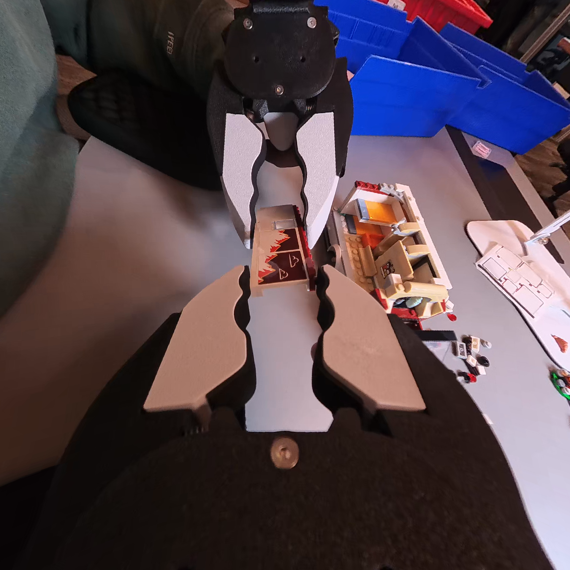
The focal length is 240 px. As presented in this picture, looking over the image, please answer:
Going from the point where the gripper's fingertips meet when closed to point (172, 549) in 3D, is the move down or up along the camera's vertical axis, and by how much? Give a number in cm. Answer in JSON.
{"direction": "down", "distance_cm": 5.1}

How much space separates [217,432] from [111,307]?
164 mm

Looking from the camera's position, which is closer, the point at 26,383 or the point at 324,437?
the point at 324,437

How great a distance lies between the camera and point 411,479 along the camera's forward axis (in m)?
0.05

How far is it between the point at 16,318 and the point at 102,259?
0.200ft

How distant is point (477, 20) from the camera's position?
55.3cm

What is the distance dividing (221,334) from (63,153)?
0.24 meters

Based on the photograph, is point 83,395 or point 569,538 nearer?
point 83,395

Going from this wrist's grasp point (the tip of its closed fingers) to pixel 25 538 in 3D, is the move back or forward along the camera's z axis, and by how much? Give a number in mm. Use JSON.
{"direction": "back", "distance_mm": 41}

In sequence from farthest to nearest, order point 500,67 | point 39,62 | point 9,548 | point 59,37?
point 500,67
point 59,37
point 39,62
point 9,548

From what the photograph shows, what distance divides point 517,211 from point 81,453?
635 millimetres

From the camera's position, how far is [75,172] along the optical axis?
212 millimetres

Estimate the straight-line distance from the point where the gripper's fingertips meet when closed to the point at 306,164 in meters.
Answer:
0.08

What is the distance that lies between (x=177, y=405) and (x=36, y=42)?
0.953 ft

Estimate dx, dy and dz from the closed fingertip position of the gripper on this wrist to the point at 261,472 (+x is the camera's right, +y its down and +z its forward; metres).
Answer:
(-0.004, 0.045, -0.097)

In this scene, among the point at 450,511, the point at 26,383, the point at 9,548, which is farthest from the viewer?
the point at 26,383

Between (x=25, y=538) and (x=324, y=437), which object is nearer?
(x=324, y=437)

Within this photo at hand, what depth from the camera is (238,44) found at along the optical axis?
0.15 m

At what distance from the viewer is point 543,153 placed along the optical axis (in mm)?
2926

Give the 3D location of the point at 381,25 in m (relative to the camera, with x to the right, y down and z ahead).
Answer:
(0.176, -0.474, 0.437)

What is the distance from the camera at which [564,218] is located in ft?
1.09

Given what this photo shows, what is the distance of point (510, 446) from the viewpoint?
0.22 metres

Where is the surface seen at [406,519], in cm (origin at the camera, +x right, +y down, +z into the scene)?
(2.1, 4.0, 4.1)

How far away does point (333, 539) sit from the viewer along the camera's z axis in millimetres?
39

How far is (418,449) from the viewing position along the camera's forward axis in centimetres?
5.3

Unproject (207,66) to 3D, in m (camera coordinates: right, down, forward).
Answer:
(-0.072, -0.202, 0.221)

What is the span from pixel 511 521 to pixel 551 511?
0.28 m
